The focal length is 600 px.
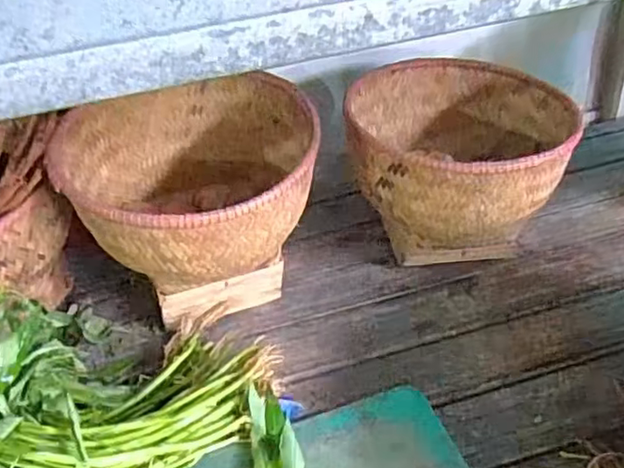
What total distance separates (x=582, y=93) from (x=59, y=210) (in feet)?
2.708

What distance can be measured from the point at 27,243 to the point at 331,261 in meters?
0.356

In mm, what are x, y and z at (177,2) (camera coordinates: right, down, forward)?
(-51, -89, 232)

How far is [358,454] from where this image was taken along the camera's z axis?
0.538 meters

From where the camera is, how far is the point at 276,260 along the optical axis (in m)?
0.693

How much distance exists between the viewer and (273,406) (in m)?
0.553

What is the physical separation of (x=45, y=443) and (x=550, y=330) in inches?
19.86

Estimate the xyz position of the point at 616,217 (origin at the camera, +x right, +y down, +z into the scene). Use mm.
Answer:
(393, -21, 779)

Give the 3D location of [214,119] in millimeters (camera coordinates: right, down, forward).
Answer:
(-120, -141, 742)

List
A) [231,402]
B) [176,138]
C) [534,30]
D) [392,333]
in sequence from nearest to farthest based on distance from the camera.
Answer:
[231,402]
[392,333]
[176,138]
[534,30]

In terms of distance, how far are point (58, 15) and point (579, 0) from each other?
0.727 ft

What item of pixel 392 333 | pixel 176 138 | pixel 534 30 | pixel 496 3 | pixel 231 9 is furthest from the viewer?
pixel 534 30

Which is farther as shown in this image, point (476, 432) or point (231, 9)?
point (476, 432)

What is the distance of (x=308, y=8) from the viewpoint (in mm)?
245

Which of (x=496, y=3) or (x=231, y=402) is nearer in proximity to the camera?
(x=496, y=3)

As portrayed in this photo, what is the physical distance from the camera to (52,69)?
0.762 feet

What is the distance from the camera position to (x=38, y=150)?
0.580 meters

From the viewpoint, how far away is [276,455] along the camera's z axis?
53.1 cm

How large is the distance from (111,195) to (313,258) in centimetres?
26.1

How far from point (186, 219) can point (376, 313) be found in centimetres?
27.1

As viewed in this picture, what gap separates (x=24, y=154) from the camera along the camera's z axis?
57.5 cm

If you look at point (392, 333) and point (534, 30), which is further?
point (534, 30)

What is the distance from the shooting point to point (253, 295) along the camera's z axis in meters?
0.712
